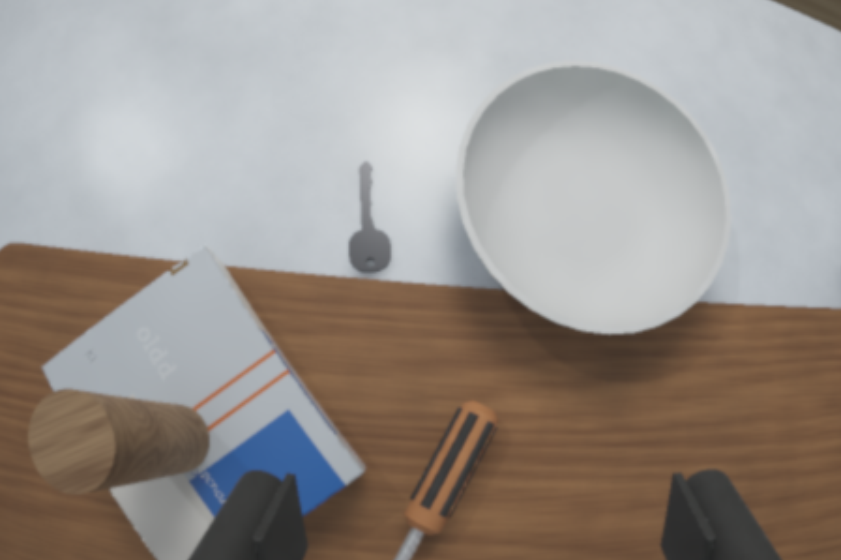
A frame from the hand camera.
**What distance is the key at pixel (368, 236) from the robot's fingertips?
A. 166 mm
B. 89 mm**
A.

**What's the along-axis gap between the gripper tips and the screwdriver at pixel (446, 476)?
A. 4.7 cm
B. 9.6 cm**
B.

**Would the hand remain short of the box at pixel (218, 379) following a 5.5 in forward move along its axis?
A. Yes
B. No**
B.

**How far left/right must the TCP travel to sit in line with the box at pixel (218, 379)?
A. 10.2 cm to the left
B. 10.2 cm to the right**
A.

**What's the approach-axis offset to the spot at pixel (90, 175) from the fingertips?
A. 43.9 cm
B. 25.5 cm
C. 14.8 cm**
C.

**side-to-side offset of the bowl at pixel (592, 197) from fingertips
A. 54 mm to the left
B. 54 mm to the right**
B.

